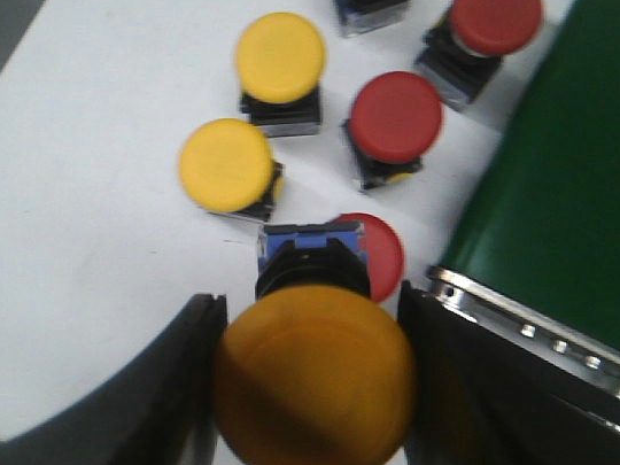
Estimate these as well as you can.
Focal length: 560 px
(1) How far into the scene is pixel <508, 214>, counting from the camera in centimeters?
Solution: 22.6
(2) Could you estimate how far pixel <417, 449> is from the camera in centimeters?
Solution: 10.7
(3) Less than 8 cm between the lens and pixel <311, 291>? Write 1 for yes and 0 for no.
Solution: 0
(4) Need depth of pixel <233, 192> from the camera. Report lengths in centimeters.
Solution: 22.2
